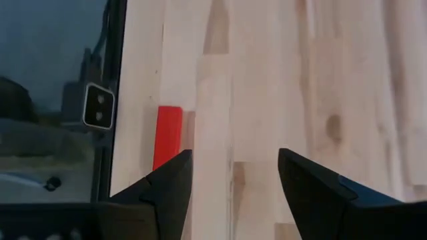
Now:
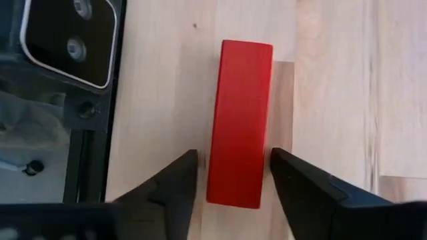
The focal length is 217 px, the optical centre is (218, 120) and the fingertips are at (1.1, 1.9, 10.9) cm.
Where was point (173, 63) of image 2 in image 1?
[139, 117]
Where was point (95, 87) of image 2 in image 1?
[105, 129]
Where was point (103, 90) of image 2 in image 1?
[109, 129]
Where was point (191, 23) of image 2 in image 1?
[148, 96]
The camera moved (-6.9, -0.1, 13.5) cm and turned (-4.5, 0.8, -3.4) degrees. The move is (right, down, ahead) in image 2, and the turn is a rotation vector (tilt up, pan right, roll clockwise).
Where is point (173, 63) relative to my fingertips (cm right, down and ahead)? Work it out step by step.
Match in image 1: (139, 117)
Lens distortion: small
Corrected for the turn = (139, 117) rotated by (4.5, -0.8, 3.4) degrees = (136, 95)
Parallax in x = 136 - 173 = -37 px
Pixels from centre = 136 - 218 = -82 px
Depth = (focal length · move right - pixels from centre · move ahead) / parallax = (217 · (-6.9) - (-82) · 13.5) / (-37) = (-1497.3 - (-1107)) / (-37) = -390.3 / (-37) = 10.5 cm
Right of the camera = (x - centre x) · depth / focal length = (173 - 218) · 10.5 / 217 = -2.2 cm
Down from the camera = (y - centre y) · depth / focal length = (63 - 120) · 10.5 / 217 = -2.8 cm
Offset = (right, down, depth) - fingertips = (-2.2, -2.8, 10.5) - (1.1, 1.9, 10.9) = (-3.3, -4.7, -0.4) cm
Is that point where the fingertips would close? no
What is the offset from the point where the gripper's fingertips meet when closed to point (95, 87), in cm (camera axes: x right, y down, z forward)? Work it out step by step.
Match in image 1: (105, 129)
Lens distortion: small
Corrected for the turn = (105, 129) rotated by (4.5, -0.8, 3.4) degrees = (101, 105)
Parallax in y = 105 - 87 = 18 px
Pixels from centre = 105 - 120 = -15 px
Depth = (focal length · move down - pixels from centre · move ahead) / parallax = (217 · (-0.1) - (-15) · 13.5) / 18 = (-21.7 - (-202.5)) / 18 = 180.8 / 18 = 10.0 cm
Right of the camera = (x - centre x) · depth / focal length = (95 - 218) · 10.0 / 217 = -5.7 cm
Down from the camera = (y - centre y) · depth / focal length = (87 - 120) · 10.0 / 217 = -1.5 cm
Offset = (right, down, depth) - fingertips = (-5.7, -1.5, 10.0) - (1.1, 1.9, 10.9) = (-6.8, -3.4, -0.9) cm
Is that point where the fingertips would close? no
